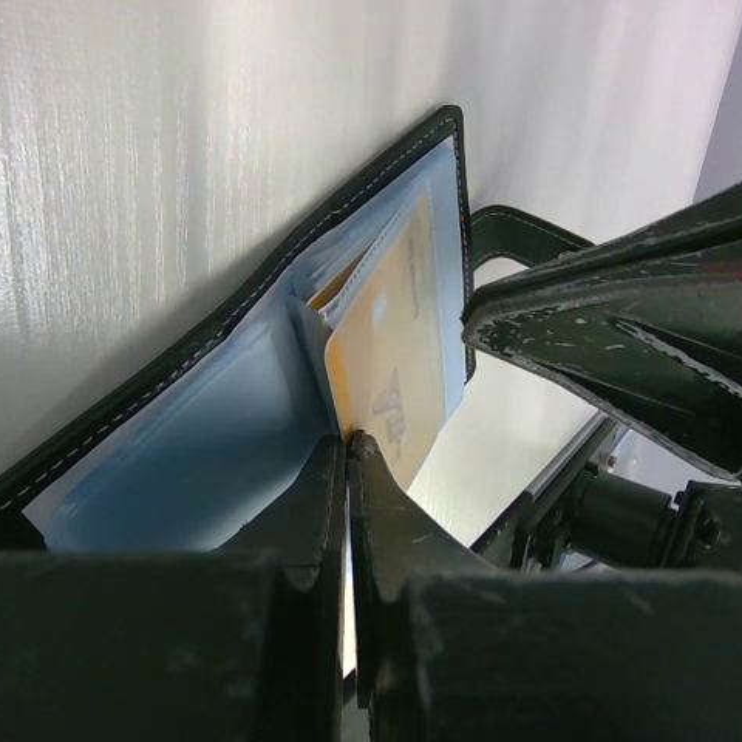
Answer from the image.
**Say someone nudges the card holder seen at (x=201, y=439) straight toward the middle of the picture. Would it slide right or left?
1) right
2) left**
1

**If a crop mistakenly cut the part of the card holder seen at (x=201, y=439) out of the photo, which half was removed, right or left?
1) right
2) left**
2

